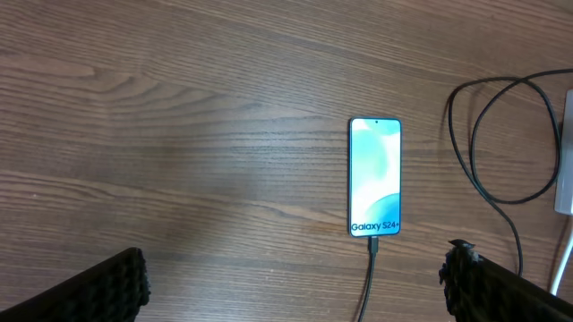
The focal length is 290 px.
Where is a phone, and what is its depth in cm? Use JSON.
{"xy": [374, 137], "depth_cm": 38.7}
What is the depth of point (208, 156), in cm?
34.5
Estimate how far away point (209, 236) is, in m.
0.347
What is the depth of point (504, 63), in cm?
44.7
